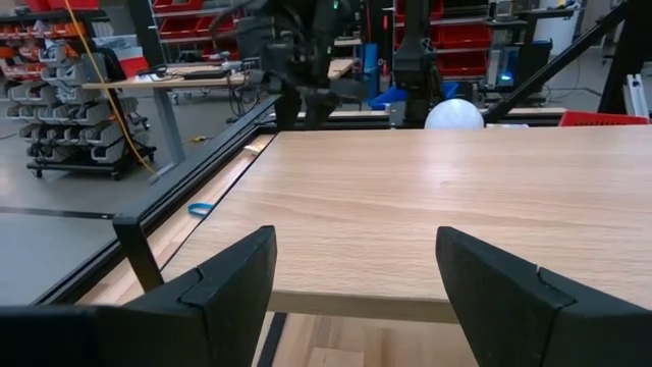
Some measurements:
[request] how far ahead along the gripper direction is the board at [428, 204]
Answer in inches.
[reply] approximately 3.1 inches
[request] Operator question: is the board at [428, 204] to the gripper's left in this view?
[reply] no
